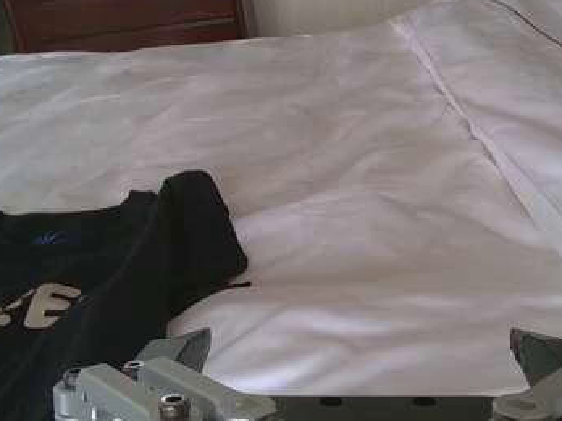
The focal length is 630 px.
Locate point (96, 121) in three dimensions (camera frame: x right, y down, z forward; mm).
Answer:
(-307, -149, 1081)

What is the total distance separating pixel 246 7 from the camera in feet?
10.57

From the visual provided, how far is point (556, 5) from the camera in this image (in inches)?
43.33

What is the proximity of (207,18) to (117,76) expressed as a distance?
187.0 centimetres

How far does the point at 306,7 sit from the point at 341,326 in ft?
10.84

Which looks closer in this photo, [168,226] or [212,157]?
[168,226]

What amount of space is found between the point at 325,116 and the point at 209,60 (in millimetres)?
605

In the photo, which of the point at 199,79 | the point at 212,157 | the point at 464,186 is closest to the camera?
the point at 464,186

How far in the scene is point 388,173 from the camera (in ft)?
2.39

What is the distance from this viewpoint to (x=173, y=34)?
315.6cm

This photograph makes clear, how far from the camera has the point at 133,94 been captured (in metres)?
1.22

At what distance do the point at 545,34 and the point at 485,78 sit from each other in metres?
0.20

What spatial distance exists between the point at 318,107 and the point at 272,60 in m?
0.43

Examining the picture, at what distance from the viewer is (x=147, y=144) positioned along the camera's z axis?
0.93m

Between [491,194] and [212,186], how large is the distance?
0.29 m

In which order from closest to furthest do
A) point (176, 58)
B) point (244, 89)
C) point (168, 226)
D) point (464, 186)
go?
point (168, 226) → point (464, 186) → point (244, 89) → point (176, 58)

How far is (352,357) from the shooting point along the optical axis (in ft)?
1.43

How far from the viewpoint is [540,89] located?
0.73m

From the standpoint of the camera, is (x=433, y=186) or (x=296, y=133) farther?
(x=296, y=133)

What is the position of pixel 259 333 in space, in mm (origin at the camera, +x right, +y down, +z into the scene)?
(-15, 91, 472)

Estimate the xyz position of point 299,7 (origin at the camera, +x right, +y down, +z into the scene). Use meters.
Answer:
(0.107, -1.145, 3.532)

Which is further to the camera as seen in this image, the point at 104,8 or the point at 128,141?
the point at 104,8

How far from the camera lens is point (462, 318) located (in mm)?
447
